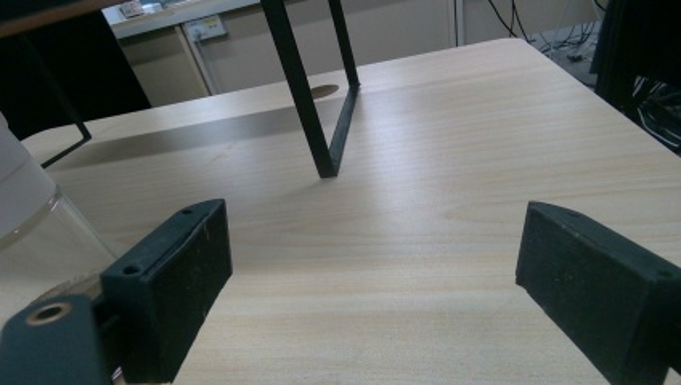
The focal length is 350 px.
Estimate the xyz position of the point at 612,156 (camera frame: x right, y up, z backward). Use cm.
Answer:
(14.8, 2.0, -18.8)

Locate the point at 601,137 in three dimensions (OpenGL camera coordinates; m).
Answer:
(0.155, 0.033, -0.205)

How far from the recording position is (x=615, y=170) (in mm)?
177

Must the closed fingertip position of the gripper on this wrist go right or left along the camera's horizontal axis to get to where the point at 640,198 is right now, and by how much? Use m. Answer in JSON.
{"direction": "right", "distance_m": 0.129}

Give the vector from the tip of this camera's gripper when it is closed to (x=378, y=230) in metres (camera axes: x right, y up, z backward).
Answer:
(0.011, -0.013, -0.068)

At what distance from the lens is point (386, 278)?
0.153 metres

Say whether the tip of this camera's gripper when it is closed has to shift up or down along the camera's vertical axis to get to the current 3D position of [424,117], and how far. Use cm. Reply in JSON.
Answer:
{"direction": "up", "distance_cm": 6.7}

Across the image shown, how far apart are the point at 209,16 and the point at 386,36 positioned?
731 mm

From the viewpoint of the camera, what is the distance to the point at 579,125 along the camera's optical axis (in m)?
0.220

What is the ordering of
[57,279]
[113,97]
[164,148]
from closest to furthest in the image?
[57,279], [164,148], [113,97]

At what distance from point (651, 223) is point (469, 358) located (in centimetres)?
10.1

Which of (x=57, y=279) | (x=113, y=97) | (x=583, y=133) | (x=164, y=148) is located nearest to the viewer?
(x=57, y=279)

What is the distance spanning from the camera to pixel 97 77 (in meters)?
1.180

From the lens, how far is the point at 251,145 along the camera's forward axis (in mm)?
318

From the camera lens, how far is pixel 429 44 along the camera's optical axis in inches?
57.31

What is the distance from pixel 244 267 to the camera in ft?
0.588

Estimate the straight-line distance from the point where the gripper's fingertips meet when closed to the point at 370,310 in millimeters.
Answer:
50

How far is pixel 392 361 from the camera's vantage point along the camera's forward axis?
0.397ft

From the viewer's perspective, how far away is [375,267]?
159 millimetres

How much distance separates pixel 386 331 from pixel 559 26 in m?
1.646

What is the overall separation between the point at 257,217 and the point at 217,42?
150.1 cm

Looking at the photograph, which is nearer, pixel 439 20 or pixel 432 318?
pixel 432 318

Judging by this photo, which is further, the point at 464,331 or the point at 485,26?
the point at 485,26

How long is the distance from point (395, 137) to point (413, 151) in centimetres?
2.9

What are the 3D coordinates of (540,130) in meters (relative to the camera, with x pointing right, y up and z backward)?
(0.130, 0.040, -0.226)

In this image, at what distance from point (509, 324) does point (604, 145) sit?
14.0 centimetres

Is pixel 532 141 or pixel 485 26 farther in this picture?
pixel 485 26
